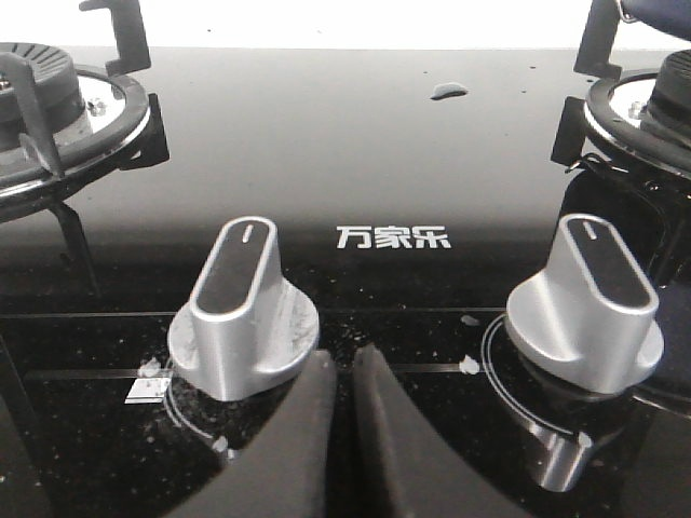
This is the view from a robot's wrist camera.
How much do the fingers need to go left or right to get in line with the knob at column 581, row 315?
About 6.0 centimetres to the right, I think.
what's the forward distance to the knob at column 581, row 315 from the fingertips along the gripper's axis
2.2 centimetres.
